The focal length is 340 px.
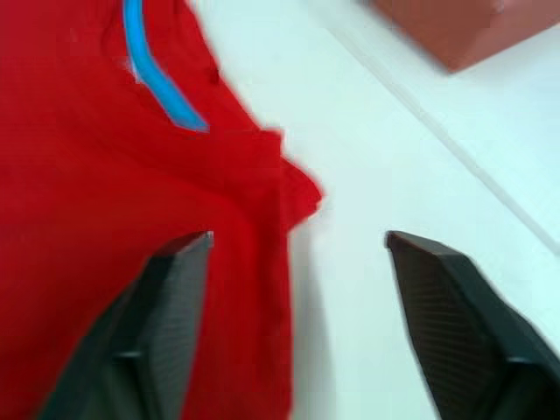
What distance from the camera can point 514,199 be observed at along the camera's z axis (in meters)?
0.189

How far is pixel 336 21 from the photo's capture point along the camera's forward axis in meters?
0.254

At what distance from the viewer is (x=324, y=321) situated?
0.124 meters

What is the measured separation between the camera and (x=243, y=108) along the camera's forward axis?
181 millimetres

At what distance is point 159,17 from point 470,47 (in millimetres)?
205

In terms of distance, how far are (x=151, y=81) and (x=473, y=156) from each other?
0.607ft

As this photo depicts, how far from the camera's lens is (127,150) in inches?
5.76

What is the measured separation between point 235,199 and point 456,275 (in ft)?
0.297

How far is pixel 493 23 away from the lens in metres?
0.219

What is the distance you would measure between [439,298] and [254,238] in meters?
0.079

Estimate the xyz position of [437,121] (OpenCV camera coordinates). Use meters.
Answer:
(0.099, -0.054, 0.214)

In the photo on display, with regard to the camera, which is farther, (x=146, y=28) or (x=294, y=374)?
(x=146, y=28)

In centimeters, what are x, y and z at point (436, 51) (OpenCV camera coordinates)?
(11.5, -11.5, 25.0)

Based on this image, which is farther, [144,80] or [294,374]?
[144,80]

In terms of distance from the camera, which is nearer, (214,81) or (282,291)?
(282,291)

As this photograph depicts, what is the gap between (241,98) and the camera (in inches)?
7.32

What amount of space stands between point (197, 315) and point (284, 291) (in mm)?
47

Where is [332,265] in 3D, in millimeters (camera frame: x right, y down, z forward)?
(21, 23, 138)

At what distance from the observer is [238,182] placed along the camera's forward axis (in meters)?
0.140

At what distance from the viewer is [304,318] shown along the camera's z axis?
12.3cm

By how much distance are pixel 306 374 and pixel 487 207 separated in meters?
0.135

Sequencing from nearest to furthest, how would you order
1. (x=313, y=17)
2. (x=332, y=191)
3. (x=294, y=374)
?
(x=294, y=374) < (x=332, y=191) < (x=313, y=17)

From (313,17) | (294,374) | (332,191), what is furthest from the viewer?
(313,17)
